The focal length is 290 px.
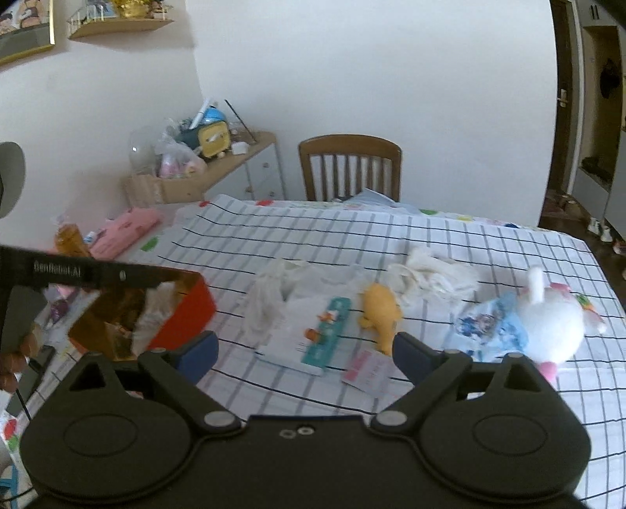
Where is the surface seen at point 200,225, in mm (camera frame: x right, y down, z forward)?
(-250, -96, 635)

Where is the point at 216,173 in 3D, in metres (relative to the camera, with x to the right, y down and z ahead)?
(-0.311, -0.316, 0.916)

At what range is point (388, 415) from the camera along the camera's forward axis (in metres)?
0.058

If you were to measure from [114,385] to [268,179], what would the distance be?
1236 millimetres

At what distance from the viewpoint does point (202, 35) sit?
0.976 meters

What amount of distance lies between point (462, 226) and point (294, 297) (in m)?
0.370

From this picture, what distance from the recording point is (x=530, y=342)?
9.83 inches

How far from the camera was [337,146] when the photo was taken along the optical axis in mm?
1121

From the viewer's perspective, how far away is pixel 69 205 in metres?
0.662

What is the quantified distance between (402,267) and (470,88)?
100.4 centimetres

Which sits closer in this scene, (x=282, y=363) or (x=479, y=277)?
(x=282, y=363)

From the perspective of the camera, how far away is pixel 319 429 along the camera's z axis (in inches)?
2.15

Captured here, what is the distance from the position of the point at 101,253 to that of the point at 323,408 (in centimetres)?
65.6

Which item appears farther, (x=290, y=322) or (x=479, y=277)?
(x=479, y=277)

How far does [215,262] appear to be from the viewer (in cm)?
52.8

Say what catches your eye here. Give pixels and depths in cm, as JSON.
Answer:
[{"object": "pink card", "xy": [368, 374], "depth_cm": 29.6}, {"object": "orange plush toy", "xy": [382, 313], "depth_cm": 34.6}, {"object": "crumpled white cloth", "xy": [434, 274], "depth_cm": 35.6}]

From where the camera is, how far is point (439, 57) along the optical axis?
32.67 inches

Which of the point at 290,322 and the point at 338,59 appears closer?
the point at 290,322
